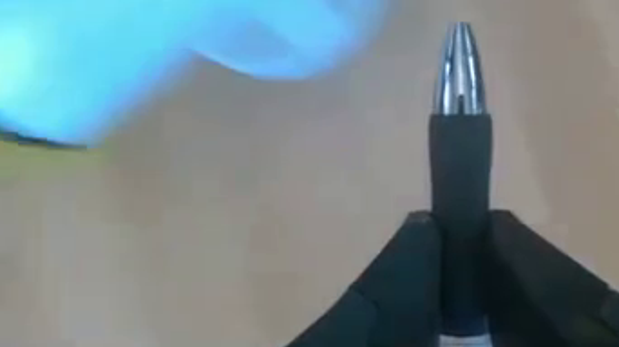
Please tell me the depth of the pen at x=457, y=136 as seen from the camera. 8.6 cm
Estimate the camera's range to point x=29, y=165. 29.1 cm
What's the range from the camera to point x=581, y=64? 23.7 cm
depth of point x=13, y=65 15.3 cm
